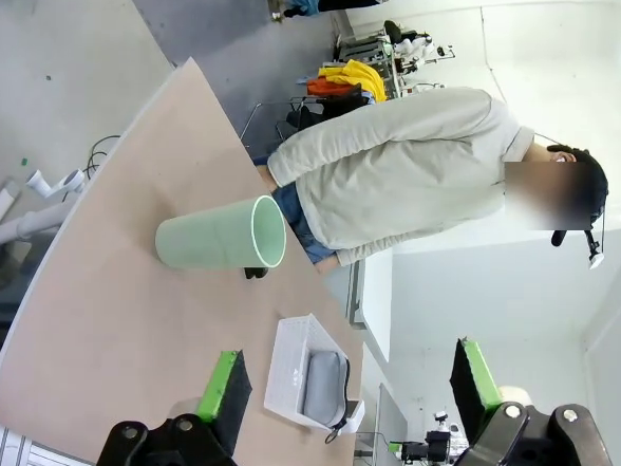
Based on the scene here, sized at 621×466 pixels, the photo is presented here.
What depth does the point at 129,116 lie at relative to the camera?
151.6 centimetres

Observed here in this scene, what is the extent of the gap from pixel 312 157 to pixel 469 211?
44.2 centimetres

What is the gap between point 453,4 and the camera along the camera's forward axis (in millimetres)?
4535

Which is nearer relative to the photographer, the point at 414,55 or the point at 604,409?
the point at 604,409

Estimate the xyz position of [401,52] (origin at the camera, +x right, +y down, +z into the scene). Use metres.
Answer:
(1.333, -2.718, 5.175)

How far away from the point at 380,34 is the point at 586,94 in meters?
3.112

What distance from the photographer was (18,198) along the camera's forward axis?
99.5 centimetres

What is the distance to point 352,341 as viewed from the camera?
4.224 feet

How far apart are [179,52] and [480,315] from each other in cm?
292.8

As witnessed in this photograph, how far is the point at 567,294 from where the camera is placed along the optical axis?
245.1 cm

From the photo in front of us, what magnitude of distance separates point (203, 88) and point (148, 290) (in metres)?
0.362

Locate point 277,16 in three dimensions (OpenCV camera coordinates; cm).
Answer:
(-34.5, -212.2, 333.0)

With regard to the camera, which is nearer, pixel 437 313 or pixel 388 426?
pixel 388 426

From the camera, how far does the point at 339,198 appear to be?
3.250 ft

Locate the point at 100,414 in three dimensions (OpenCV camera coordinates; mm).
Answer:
(-239, 200, 351)

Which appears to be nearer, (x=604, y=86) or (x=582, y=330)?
(x=582, y=330)

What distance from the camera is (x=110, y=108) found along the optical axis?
1410 mm

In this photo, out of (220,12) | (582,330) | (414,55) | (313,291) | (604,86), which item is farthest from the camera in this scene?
(414,55)

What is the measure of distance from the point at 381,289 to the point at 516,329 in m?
1.736

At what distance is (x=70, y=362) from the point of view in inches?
13.01

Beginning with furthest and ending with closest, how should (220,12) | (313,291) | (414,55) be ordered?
(414,55), (220,12), (313,291)

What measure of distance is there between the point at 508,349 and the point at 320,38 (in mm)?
4341

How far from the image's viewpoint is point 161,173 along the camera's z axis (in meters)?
0.509
